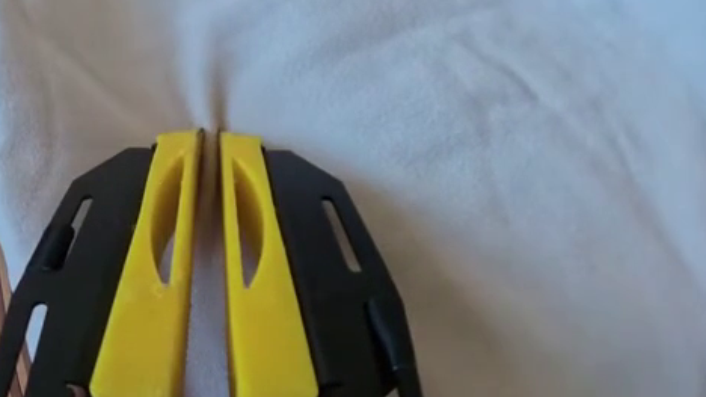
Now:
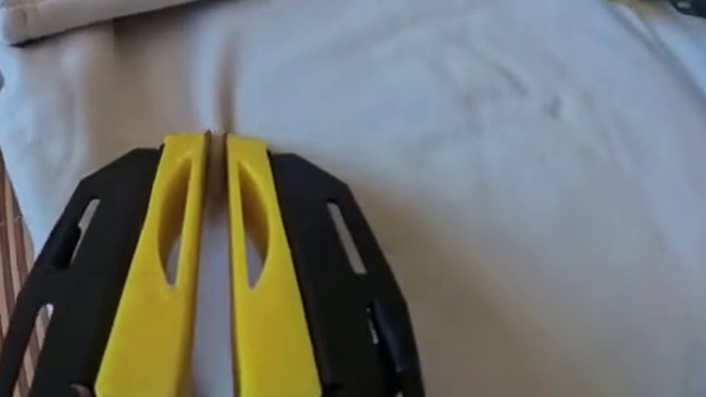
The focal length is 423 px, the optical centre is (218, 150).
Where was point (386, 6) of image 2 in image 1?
[388, 5]
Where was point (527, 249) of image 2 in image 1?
[542, 261]
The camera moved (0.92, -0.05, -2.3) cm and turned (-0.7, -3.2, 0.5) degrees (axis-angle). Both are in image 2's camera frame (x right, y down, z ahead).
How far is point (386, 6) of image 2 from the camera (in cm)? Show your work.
In image 1: (388, 5)
Lens distortion: too large to triangulate
Depth ≈ 28.7 cm
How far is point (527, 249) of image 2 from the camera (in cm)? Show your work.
In image 1: (542, 261)
Lens distortion: too large to triangulate
Depth ≈ 18.8 cm
